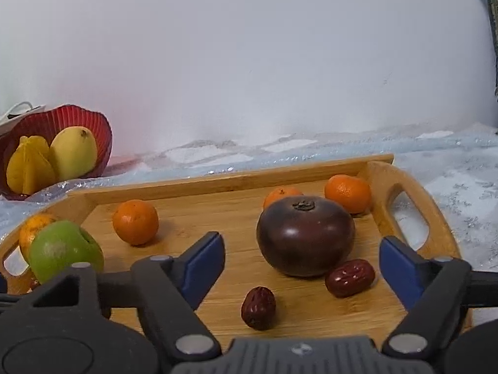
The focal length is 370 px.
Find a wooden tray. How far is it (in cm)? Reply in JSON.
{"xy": [434, 225], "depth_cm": 22.5}
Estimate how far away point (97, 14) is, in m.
0.61
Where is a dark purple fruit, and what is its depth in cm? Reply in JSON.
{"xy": [304, 234], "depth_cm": 22.0}
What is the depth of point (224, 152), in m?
0.59
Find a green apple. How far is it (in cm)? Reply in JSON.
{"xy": [62, 249], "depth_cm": 20.2}
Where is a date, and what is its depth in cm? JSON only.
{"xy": [258, 306], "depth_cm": 19.2}
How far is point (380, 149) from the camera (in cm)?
48.1
